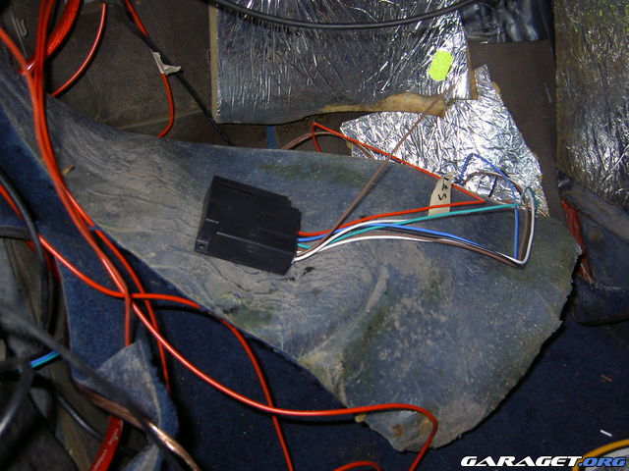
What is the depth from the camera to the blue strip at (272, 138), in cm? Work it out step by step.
Opposite edges: (270, 125), (272, 148)
Physical size across the view ≈ 2.2 cm
Size in the image = √((272 − 270)² + (148 − 125)²) = 23 px
Focal length ≈ 690 px
Depth = focal length × physical size / size in the image = 690 × 2.2 / 23 = 66.0 cm
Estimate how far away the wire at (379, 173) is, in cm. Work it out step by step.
Opposite edges: (298, 235), (469, 192)
Physical size across the view ≈ 15.3 cm
Size in the image = √((469 − 298)² + (235 − 192)²) = 176 px
Depth = focal length × physical size / size in the image = 690 × 15.3 / 176 = 60.0 cm
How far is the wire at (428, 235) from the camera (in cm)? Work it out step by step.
Opposite edges: (294, 257), (530, 256)
Physical size across the view ≈ 19.6 cm
Size in the image = √((530 − 294)² + (257 − 256)²) = 236 px
Depth = focal length × physical size / size in the image = 690 × 19.6 / 236 = 57.3 cm
